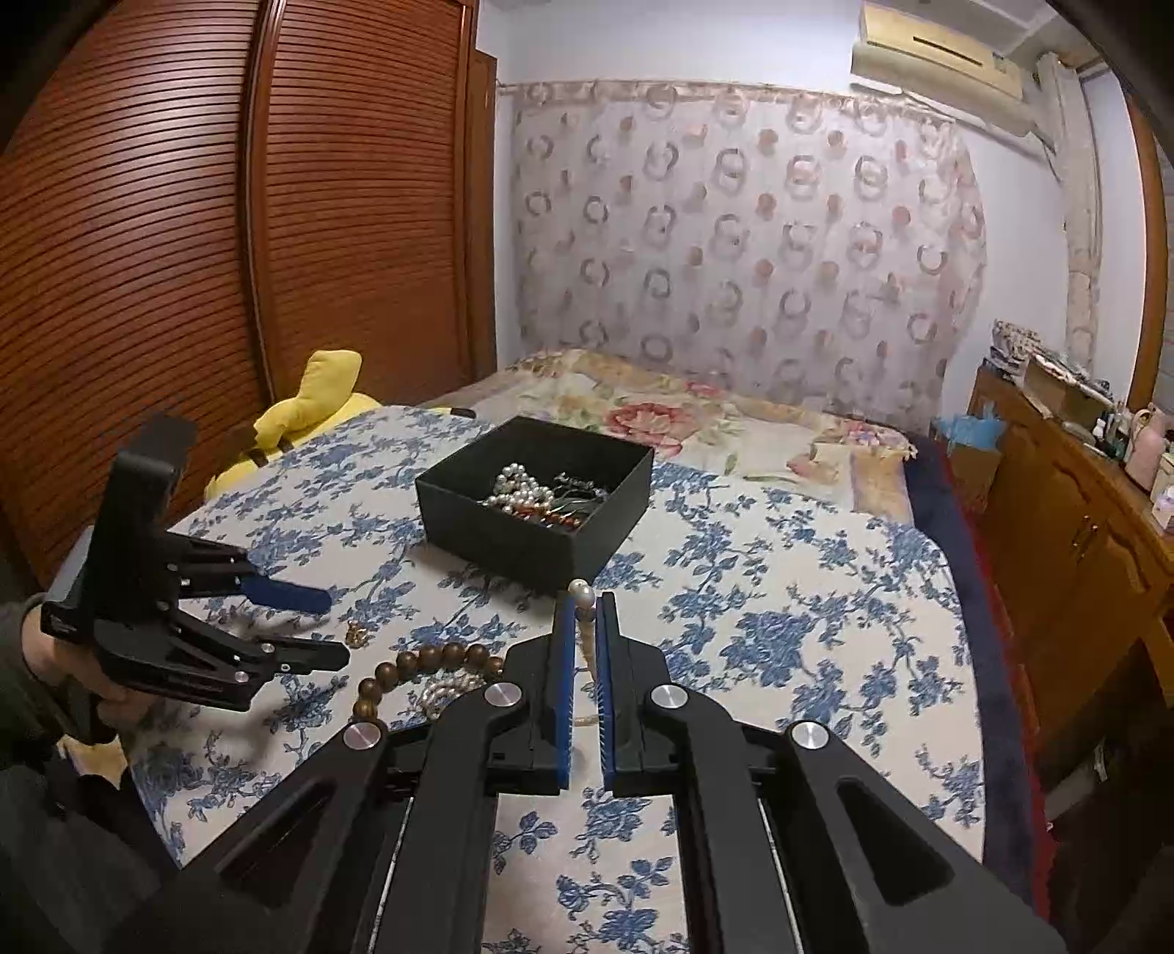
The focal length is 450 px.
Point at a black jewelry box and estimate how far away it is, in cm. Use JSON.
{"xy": [544, 558], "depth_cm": 26.6}
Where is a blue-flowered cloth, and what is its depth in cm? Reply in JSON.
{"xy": [784, 604], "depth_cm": 27.7}
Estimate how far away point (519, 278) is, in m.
2.218
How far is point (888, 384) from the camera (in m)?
1.682
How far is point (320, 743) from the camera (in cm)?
18.1
